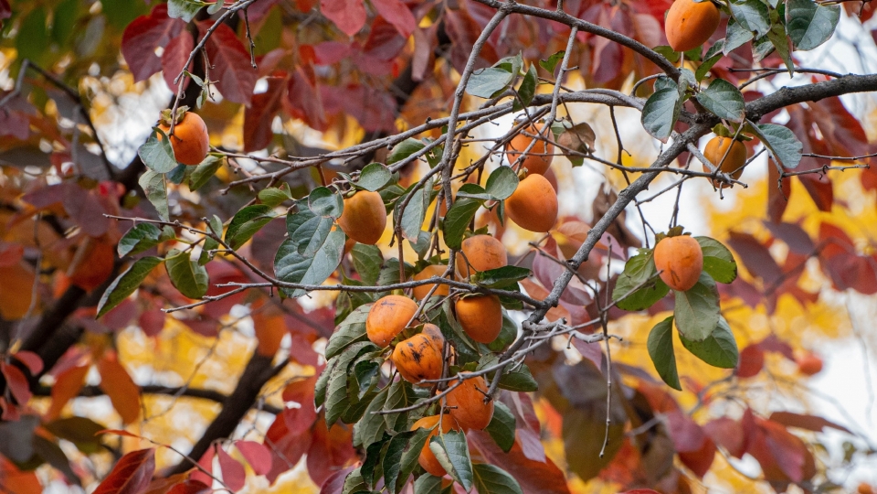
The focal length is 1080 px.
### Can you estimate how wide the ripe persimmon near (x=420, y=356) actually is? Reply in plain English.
It measures about 60 mm.

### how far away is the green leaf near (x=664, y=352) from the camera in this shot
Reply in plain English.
That's 1225 mm.

